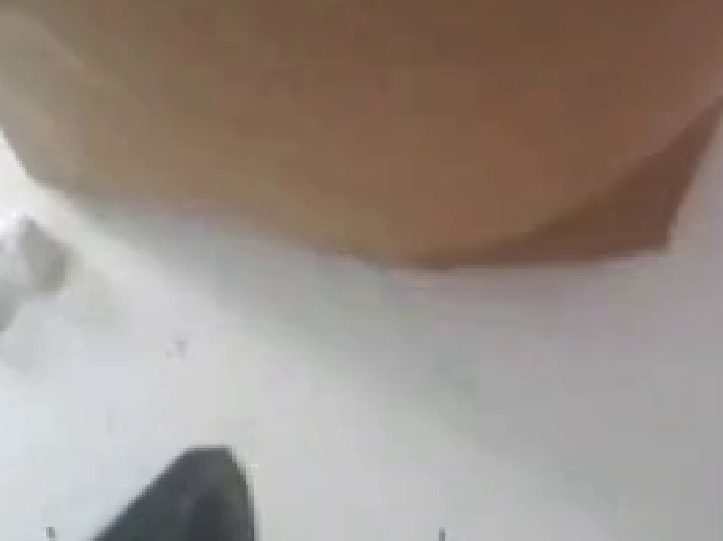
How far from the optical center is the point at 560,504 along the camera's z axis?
37.2 centimetres

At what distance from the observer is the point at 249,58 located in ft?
0.814

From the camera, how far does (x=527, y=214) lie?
13.39 inches

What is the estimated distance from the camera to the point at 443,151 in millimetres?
281

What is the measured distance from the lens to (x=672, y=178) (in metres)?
0.387

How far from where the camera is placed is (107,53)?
0.268 metres

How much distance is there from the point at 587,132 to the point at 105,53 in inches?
3.87

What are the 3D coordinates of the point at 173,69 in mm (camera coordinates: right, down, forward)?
(-36, -39, 266)

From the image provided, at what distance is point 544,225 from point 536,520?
3.19 inches

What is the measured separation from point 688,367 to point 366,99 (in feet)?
0.552

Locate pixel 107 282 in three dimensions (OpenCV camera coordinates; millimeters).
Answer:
(-74, 3, 410)

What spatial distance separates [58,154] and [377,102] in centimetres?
14.8

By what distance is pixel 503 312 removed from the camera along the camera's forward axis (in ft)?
1.294

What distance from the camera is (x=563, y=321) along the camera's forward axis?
39.2 cm

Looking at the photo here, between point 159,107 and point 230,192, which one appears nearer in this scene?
point 159,107

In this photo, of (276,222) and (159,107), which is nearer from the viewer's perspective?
(159,107)

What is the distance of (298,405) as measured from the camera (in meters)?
0.390

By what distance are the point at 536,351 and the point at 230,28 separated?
0.593ft

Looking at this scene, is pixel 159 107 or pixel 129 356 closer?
pixel 159 107

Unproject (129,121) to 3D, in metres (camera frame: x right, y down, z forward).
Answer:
(-0.052, -0.034, 0.310)

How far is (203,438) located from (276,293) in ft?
0.153
